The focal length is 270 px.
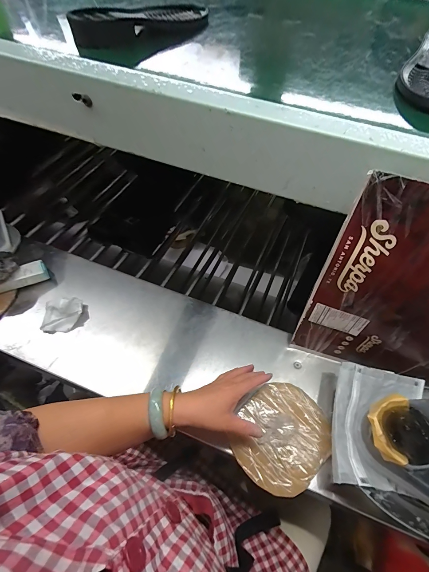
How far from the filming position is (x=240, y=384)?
0.395m

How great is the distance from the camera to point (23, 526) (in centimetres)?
19.6

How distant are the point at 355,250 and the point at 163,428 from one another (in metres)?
0.333

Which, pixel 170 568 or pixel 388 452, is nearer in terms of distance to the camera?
pixel 170 568

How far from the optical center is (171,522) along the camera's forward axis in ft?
0.862

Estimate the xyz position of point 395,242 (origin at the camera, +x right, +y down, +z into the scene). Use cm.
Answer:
(20.7, -4.8, 30.0)

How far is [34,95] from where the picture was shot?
0.457 m

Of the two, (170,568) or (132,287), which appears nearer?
(170,568)

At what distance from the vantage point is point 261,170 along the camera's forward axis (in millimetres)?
338

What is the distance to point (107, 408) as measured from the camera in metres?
0.355

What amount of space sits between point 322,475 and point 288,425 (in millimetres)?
88

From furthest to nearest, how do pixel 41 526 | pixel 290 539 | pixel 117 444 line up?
pixel 290 539
pixel 117 444
pixel 41 526

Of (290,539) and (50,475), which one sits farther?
(290,539)

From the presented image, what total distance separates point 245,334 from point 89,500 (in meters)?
0.363

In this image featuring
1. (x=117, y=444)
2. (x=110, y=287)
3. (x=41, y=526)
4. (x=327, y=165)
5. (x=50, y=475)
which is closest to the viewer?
(x=41, y=526)

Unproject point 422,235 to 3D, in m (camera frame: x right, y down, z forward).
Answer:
(0.224, -0.052, 0.282)

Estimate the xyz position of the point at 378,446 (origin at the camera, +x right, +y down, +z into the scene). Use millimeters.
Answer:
(213, 209, 314)

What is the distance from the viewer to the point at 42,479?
0.224 meters

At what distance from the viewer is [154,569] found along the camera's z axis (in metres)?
0.210

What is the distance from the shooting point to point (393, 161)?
0.887 feet

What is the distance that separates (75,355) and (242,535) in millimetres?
449

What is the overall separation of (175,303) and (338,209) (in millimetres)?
352

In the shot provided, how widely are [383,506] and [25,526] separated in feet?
1.312
